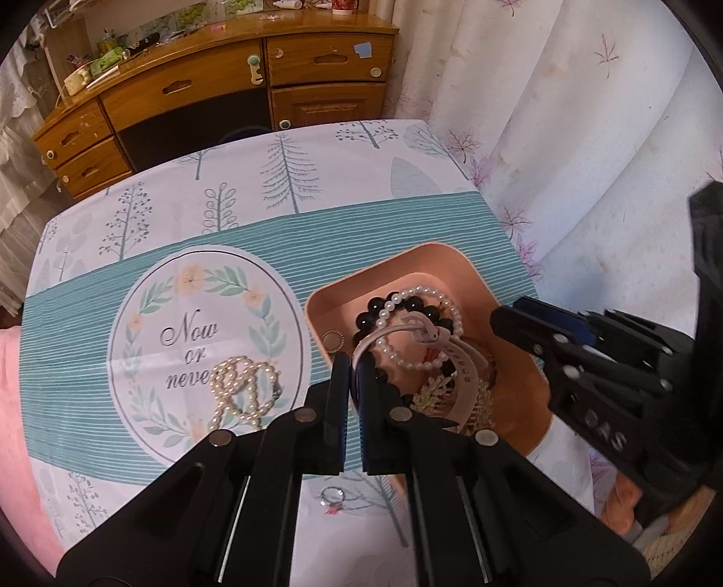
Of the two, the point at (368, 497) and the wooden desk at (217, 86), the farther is the wooden desk at (217, 86).
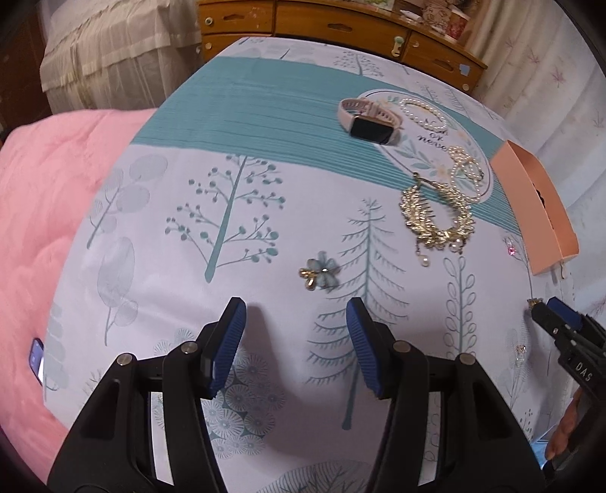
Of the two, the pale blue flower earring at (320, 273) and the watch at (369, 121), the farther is the watch.
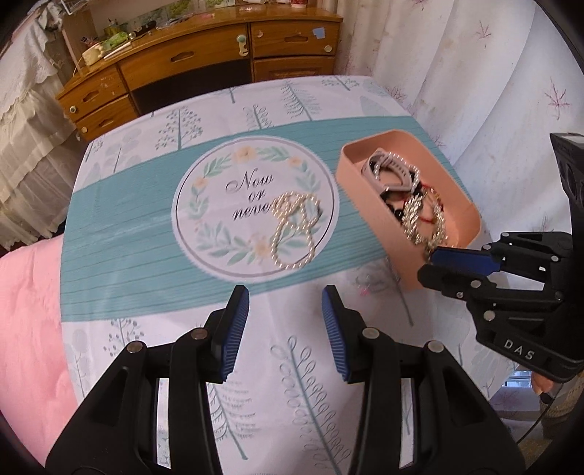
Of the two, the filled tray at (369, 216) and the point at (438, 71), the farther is the point at (438, 71).
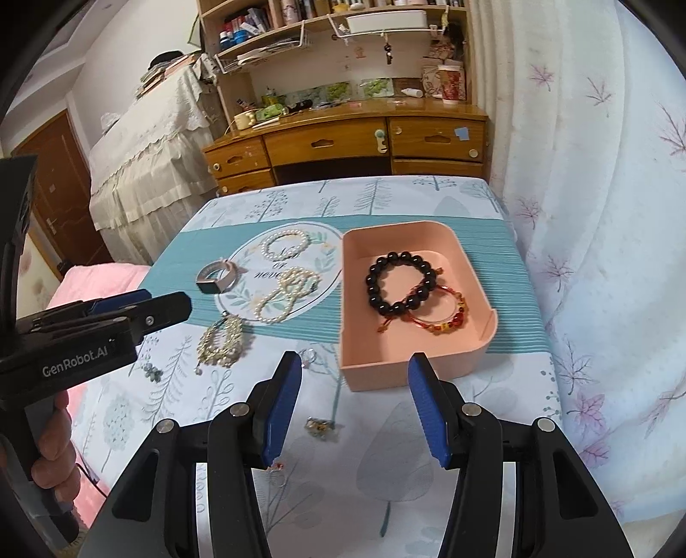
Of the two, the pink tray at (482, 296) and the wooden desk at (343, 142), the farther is the wooden desk.
